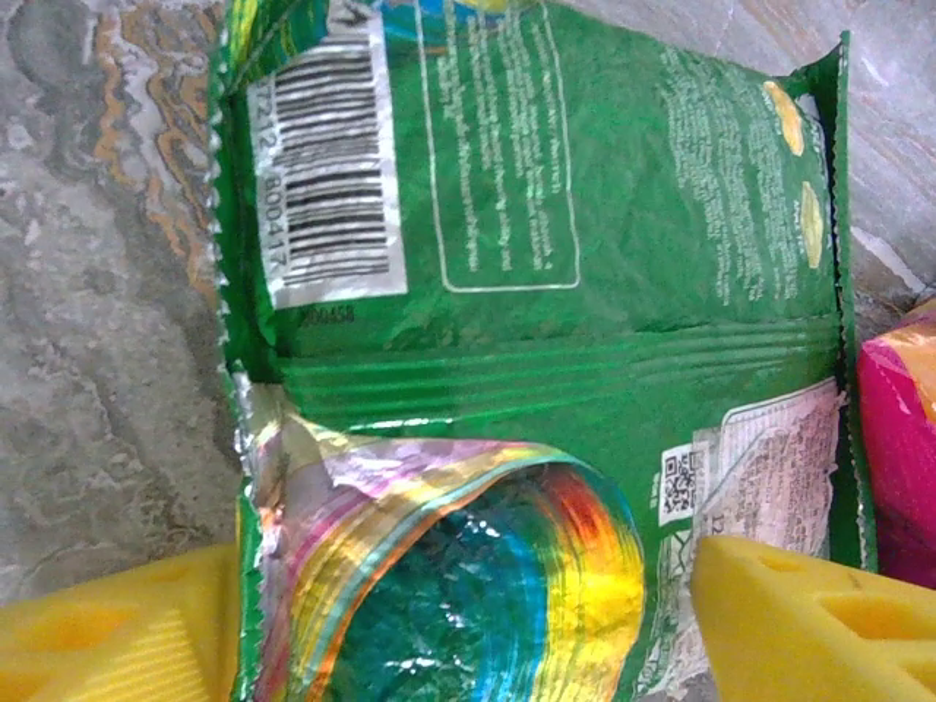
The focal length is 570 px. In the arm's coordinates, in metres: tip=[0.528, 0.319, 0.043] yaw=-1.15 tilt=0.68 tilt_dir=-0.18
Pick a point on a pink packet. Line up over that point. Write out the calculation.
Pink packet: at (900, 439)
Going straight down, the gripper lands at: (476, 567)
Gap right in the picture ≈ 0.089 m
Gap up in the picture ≈ 0.018 m
Picture right, in the arm's axes = (cos(yaw), sin(yaw)) = (cos(-1.15), sin(-1.15)) = (0.408, -0.913)
Picture up, in the arm's axes = (-sin(yaw), cos(yaw)) = (0.913, 0.408)
Move = gap right · picture right + gap up · picture up = 0.089 · (0.408, -0.913) + 0.018 · (0.913, 0.408) = (0.053, -0.074) m
New position = tip + move = (0.528, 0.319) + (0.053, -0.074) = (0.581, 0.245) m
Distance to move = √(0.053² + (-0.074)²) = 0.091 m
Lined up before the move (within 0.02 m)? 0.091 ≥ 0.02, so no
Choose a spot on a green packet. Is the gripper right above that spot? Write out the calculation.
Green packet: at (556, 205)
Going straight down, the gripper lands at: (476, 567)
Gap right in the picture ≈ 0.000 m
Gap up in the picture ≈ 0.052 m
Picture right, in the arm's axes = (cos(yaw), sin(yaw)) = (cos(-1.15), sin(-1.15)) = (0.408, -0.913)
Picture up, in the arm's axes = (-sin(yaw), cos(yaw)) = (0.913, 0.408)
Move = gap right · picture right + gap up · picture up = 0.000 · (0.408, -0.913) + 0.052 · (0.913, 0.408) = (0.047, 0.021) m
New position = tip + move = (0.528, 0.319) + (0.047, 0.021) = (0.575, 0.340) m
Distance to move = √(0.047² + 0.021²) = 0.051 m
Lined up (within 0.02 m)? 0.051 ≥ 0.02, so no
